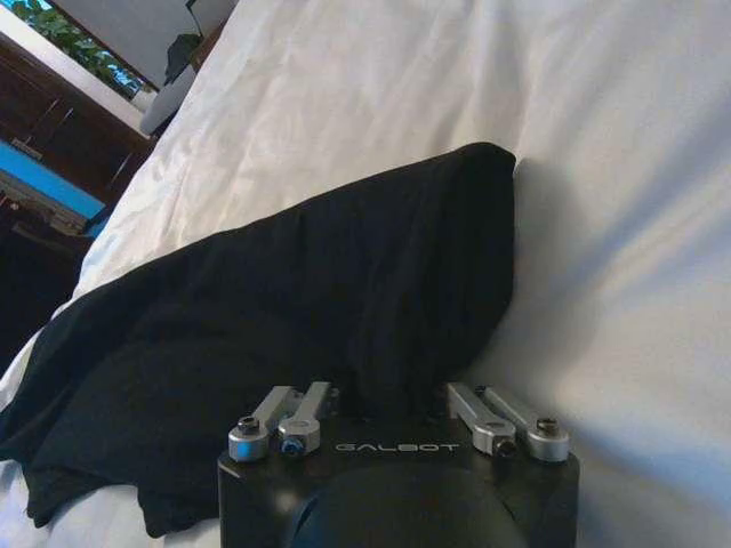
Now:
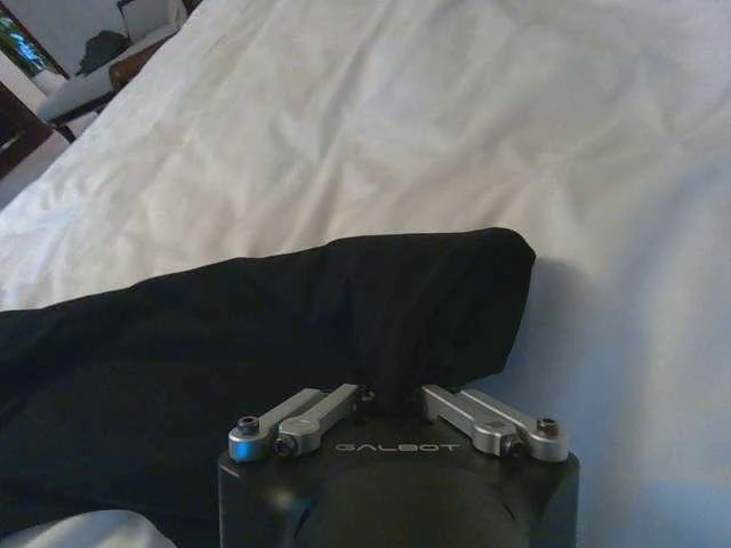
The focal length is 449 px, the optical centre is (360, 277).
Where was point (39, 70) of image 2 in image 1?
[134, 92]
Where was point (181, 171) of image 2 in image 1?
[287, 90]
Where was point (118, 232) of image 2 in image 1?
[232, 174]
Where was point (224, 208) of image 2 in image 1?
[353, 104]
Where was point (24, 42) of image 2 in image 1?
[119, 70]
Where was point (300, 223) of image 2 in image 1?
[474, 75]
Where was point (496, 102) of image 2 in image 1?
out of view
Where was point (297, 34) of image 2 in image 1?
out of view
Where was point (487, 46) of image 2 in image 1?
out of view
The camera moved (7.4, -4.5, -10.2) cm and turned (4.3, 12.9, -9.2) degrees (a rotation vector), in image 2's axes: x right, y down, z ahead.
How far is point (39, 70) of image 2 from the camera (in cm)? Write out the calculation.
Match in image 1: (134, 92)
Lens distortion: small
Corrected for the turn = (134, 92) rotated by (-4.3, -12.9, 9.2) degrees = (36, 61)
Shift in y = 61 - 70 = -9 px, too small to triangulate
Estimated depth: about 464.0 cm
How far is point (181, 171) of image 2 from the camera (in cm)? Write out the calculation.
Match in image 1: (287, 90)
Lens distortion: small
Corrected for the turn = (287, 90) rotated by (-4.3, -12.9, 9.2) degrees = (212, 102)
Shift in y = 102 - 171 = -69 px
Pixels from centre = 102 - 277 = -175 px
Depth = (focal length * move down - pixels from centre * move ahead) / shift = (449 * (-4.5) - (-175) * (-10.2)) / (-69) = (-2020.5 - 1785) / (-69) = -3805.5 / (-69) = 55.2 cm
